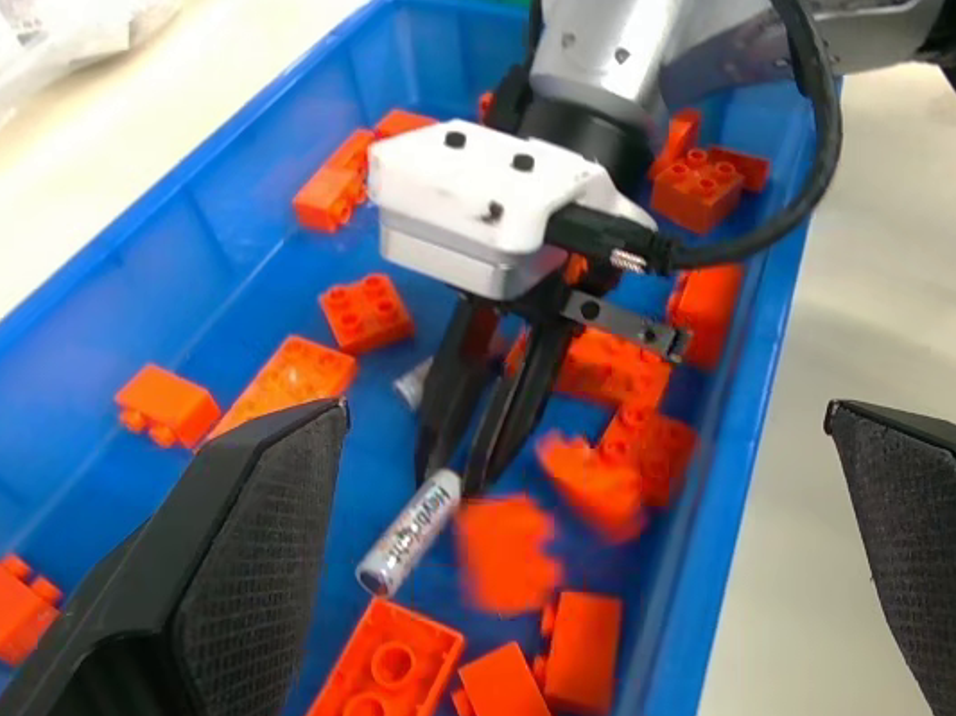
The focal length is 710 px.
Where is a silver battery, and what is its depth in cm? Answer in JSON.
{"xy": [431, 506], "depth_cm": 22.3}
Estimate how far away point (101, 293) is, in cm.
24.3
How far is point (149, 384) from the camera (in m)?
0.258
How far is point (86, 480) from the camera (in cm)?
25.0
